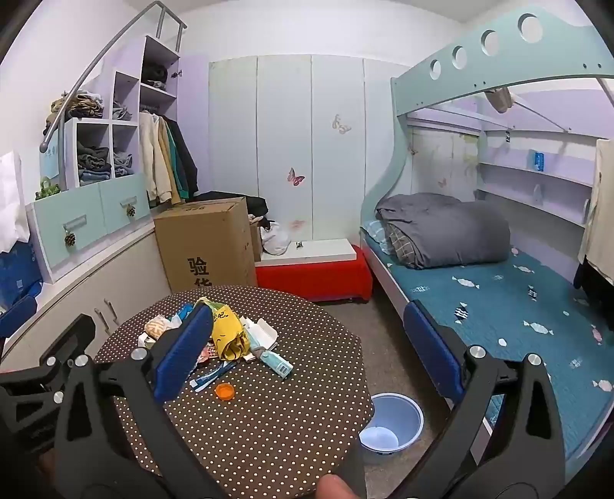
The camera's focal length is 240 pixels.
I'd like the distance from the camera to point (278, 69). roughly 1423 millimeters
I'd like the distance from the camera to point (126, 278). roughly 795 millimeters
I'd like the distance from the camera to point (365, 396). roughly 296 millimeters
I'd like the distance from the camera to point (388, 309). roughly 1562 millimeters
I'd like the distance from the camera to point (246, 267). roughly 1238 millimeters
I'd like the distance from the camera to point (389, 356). roughly 1159 millimeters
